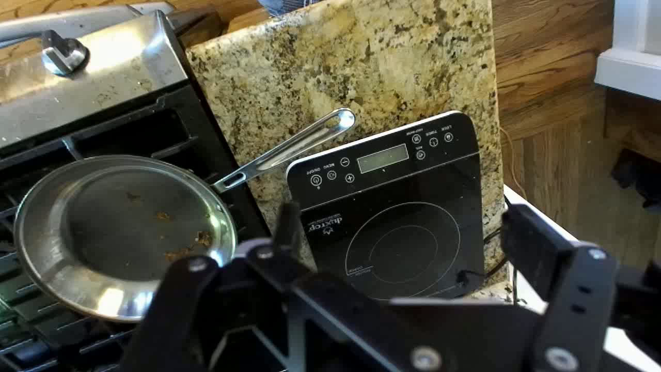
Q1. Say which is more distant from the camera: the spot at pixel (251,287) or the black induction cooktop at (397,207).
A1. black induction cooktop at (397,207)

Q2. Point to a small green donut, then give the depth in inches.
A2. Small green donut not found

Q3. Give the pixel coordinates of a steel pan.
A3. (126,237)

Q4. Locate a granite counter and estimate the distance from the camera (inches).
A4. (362,67), 21.2 inches

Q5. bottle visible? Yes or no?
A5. No

